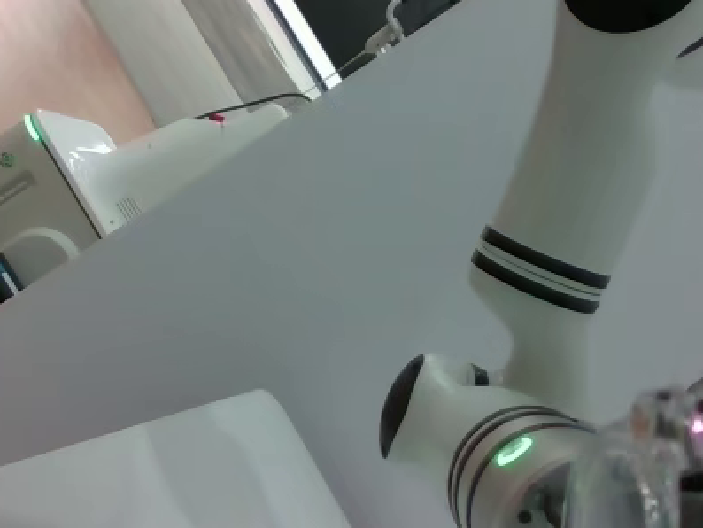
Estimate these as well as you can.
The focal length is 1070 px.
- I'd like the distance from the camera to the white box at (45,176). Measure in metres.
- 2.06 metres.
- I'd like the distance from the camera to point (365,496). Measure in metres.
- 0.78 metres.
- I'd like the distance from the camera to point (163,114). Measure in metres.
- 3.87 metres.
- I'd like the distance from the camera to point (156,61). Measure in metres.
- 4.05 metres.
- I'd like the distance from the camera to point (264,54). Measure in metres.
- 5.40 metres.
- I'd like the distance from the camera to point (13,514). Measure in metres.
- 0.39 metres.
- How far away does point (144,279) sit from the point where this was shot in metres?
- 0.82 metres.
